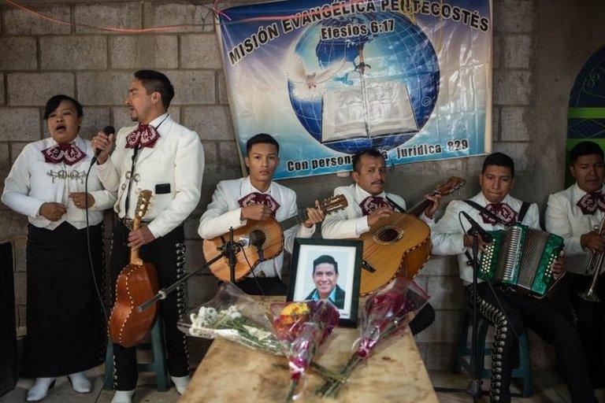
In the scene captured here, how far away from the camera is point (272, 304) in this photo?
7.66ft

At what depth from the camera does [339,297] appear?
97.0 inches

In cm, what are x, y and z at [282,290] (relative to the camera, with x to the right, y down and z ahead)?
(-12, 54, 384)

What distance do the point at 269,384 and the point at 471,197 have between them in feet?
8.84

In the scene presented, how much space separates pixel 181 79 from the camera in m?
4.27

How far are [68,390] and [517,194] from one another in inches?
126

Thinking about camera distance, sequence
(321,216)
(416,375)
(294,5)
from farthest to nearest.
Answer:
(294,5), (321,216), (416,375)

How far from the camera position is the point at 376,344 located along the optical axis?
224cm

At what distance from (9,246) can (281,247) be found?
1646 mm

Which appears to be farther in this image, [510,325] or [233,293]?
[510,325]

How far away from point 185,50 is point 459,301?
253 centimetres

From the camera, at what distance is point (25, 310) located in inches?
176

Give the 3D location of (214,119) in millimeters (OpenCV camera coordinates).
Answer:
(-593, -556, 4301)

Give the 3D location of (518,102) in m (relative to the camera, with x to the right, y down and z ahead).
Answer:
(1.45, -0.66, 4.26)

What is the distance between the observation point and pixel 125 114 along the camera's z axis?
4320mm

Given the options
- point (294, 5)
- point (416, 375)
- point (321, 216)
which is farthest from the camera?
point (294, 5)

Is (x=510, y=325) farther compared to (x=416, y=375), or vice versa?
(x=510, y=325)

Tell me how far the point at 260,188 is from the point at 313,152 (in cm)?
55

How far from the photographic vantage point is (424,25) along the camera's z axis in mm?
4172

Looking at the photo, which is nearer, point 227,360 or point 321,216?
point 227,360

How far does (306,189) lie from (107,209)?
4.51ft

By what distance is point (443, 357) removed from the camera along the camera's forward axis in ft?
14.5

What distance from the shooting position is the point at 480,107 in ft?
13.8
